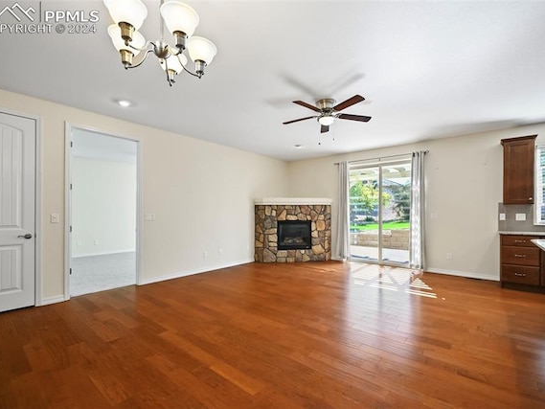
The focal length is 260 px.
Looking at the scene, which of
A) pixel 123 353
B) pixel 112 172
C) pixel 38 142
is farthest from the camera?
pixel 112 172

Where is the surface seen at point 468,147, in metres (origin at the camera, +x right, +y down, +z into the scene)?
(3.60, -1.04, 4.60)

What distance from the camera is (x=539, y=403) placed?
61.5 inches

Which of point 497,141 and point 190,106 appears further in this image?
point 497,141

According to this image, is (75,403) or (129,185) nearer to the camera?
(75,403)

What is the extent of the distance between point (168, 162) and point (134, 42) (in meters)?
3.15

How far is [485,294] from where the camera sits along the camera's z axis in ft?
11.8

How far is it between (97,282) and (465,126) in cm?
671

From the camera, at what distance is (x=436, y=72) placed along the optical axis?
8.32 feet

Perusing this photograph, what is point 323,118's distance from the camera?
130 inches

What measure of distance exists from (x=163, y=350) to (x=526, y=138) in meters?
5.63

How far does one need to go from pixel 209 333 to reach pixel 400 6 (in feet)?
10.4

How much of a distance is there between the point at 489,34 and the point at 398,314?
2.83 metres

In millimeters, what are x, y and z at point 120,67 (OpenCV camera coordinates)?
(-1503, -1361, 2678)

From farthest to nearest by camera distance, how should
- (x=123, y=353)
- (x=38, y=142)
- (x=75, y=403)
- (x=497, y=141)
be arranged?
(x=497, y=141) → (x=38, y=142) → (x=123, y=353) → (x=75, y=403)

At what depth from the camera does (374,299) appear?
3506 millimetres

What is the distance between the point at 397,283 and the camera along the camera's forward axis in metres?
4.24

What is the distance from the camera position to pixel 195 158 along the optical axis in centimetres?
523

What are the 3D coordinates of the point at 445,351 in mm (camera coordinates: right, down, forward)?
(1499, 1263, 2179)

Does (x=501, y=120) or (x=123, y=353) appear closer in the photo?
(x=123, y=353)

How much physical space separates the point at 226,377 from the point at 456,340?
2.09 m

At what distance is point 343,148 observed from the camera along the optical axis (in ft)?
19.3

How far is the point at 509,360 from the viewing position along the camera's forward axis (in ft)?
6.60
